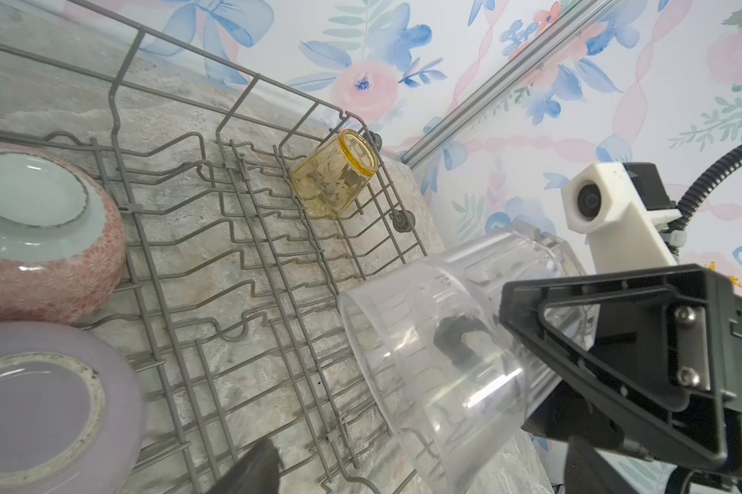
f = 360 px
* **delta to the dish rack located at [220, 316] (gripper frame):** left by 176 mm, down by 101 mm, forward by 200 mm
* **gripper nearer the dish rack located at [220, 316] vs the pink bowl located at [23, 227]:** the pink bowl
